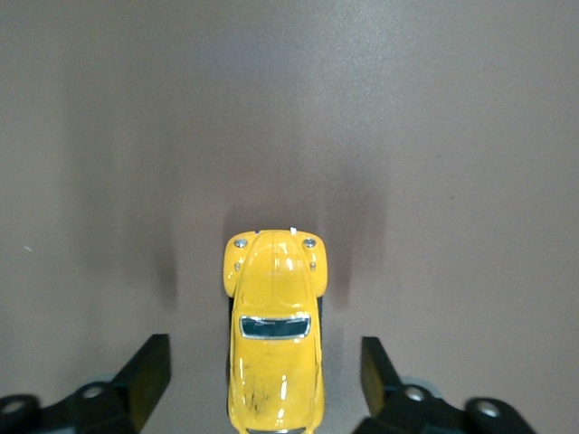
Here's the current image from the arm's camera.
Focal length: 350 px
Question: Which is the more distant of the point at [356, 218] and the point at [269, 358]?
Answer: The point at [356, 218] is farther.

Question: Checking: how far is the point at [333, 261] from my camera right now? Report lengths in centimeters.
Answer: Roughly 17.6 centimetres from the viewpoint.

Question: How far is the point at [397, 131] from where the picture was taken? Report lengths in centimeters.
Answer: Around 17.1 centimetres.

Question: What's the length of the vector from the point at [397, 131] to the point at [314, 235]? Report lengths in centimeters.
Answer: I'd say 6.6 centimetres.

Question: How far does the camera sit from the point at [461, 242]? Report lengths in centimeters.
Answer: 17.7 centimetres.

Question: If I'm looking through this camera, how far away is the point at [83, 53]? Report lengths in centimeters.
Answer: The depth is 16.1 centimetres.

